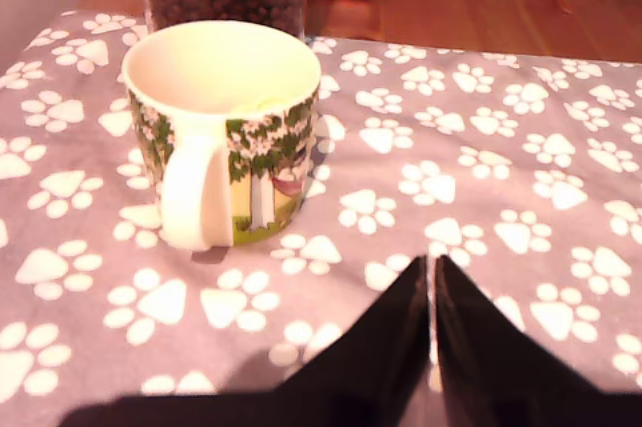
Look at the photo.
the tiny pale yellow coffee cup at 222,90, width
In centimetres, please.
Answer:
The true width of the tiny pale yellow coffee cup at 222,90 is 7.5 centimetres.
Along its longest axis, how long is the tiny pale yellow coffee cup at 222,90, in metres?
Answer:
The longest side of the tiny pale yellow coffee cup at 222,90 is approximately 0.107 metres.
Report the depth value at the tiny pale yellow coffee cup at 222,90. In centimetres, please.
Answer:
Seen from the camera, the tiny pale yellow coffee cup at 222,90 lies at a depth of 30.9 centimetres.
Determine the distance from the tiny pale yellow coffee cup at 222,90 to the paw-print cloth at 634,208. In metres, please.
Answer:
distance from the tiny pale yellow coffee cup at 222,90 to the paw-print cloth at 634,208 is roughly 0.236 metres
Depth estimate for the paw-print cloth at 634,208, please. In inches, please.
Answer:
The depth of the paw-print cloth at 634,208 is 13.5 inches.
